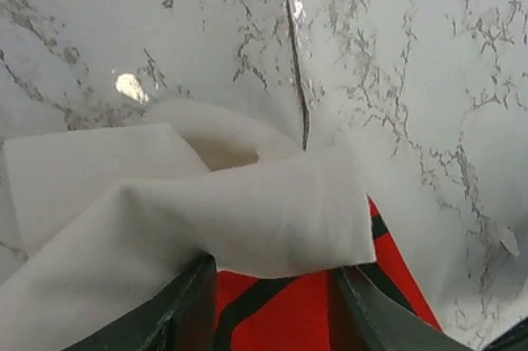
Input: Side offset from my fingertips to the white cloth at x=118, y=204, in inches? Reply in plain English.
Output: My estimate is 1.5 in left.
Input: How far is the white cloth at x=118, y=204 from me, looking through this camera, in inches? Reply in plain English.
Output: Around 5.3 in.
